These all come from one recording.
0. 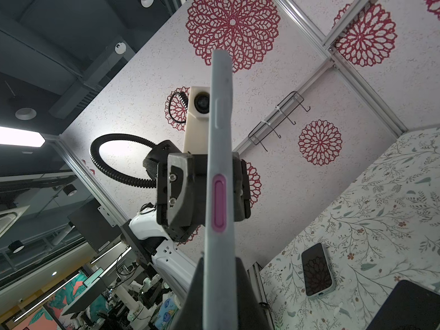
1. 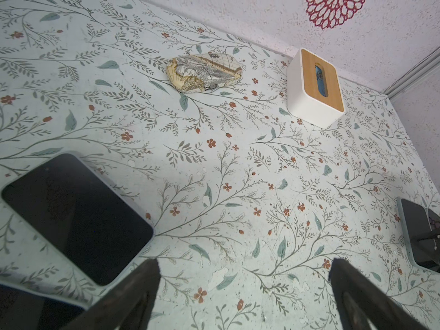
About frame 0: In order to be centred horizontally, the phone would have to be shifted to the left.
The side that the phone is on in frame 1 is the left.
